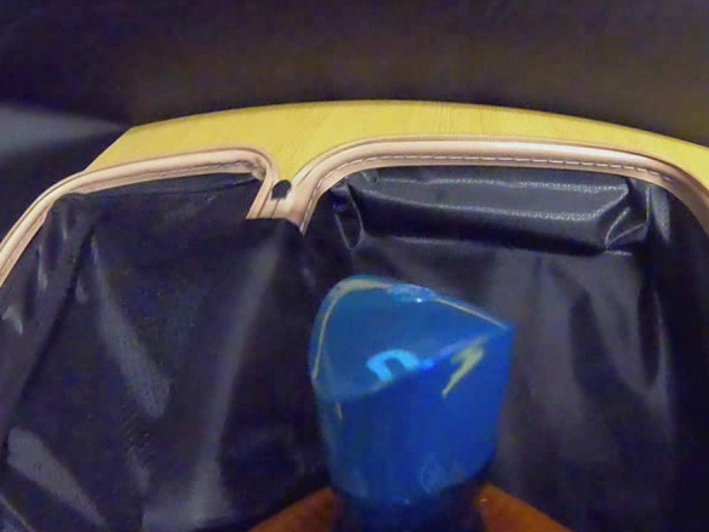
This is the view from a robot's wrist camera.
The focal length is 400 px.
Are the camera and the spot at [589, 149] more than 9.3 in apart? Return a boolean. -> False
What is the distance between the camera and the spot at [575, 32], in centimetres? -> 22.5 cm.
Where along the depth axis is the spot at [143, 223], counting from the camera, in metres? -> 0.207 m.
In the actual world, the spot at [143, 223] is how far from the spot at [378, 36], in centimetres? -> 24.9 cm.
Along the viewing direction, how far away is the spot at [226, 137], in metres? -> 0.369 m.
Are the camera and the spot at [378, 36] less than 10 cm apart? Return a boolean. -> False
